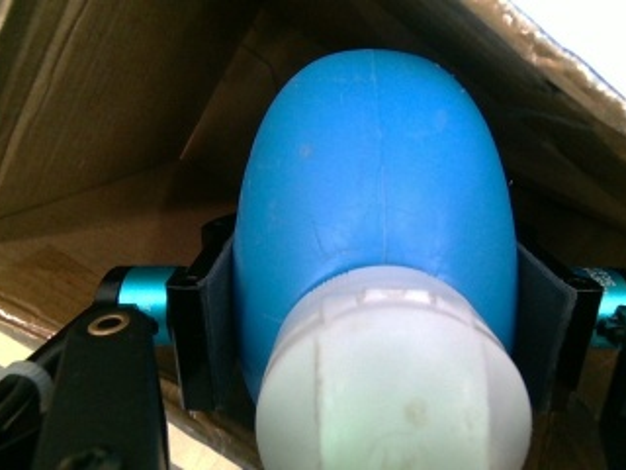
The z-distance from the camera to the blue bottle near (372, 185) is 82 mm.
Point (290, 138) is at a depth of 90 mm.
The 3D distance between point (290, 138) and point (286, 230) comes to 20 mm.
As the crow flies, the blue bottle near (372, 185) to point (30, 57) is 71 mm.
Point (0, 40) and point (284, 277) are 64 mm apart.
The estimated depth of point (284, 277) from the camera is 83 mm.
